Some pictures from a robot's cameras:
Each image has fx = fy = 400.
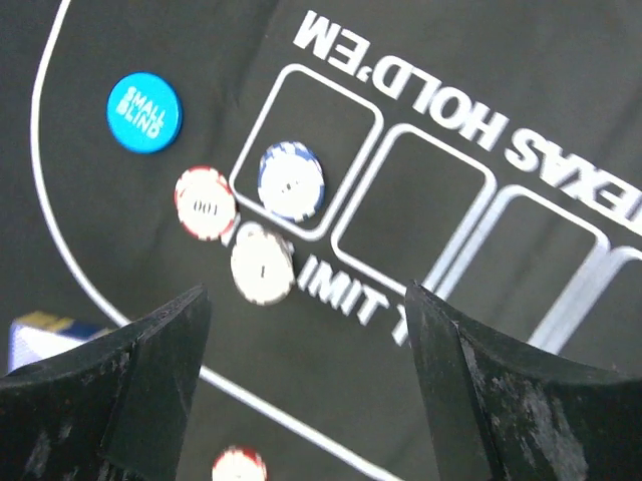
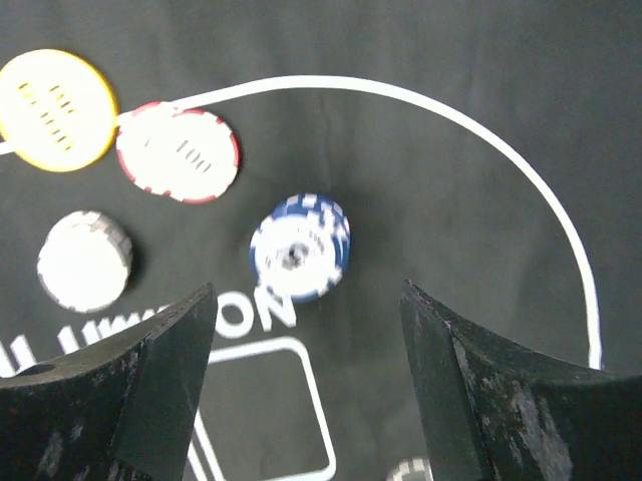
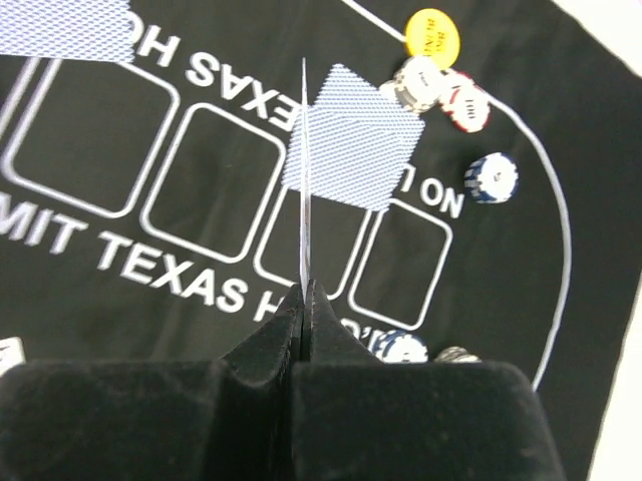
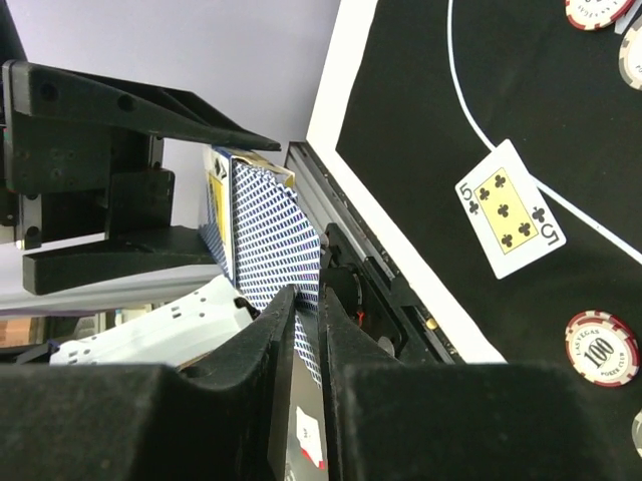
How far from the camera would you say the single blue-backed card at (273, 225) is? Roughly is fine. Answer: 156 millimeters.
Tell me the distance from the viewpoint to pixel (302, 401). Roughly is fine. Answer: 676 millimeters.
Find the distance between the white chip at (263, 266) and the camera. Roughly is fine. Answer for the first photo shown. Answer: 254 millimeters.
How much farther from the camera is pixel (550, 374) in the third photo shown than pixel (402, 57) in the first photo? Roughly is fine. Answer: 145 millimeters.
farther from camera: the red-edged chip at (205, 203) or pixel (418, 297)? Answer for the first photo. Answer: The red-edged chip at (205, 203).
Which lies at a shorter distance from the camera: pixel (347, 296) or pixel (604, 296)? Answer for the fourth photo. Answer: Pixel (604, 296).
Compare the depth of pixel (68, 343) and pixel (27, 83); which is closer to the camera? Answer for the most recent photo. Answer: Pixel (27, 83).
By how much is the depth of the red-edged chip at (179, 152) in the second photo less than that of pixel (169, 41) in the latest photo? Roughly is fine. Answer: 310 millimeters.
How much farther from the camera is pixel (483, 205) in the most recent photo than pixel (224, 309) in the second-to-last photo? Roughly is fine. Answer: 42 millimeters.
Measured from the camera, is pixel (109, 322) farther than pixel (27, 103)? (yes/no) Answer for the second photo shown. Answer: Yes.
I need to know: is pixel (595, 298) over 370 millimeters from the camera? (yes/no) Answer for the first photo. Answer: No.
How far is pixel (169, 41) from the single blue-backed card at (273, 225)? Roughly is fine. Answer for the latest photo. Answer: 448 millimeters.
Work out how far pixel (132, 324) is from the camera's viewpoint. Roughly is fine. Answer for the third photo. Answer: 249 millimeters.
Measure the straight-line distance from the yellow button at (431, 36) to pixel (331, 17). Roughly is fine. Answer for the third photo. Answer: 88 millimeters.
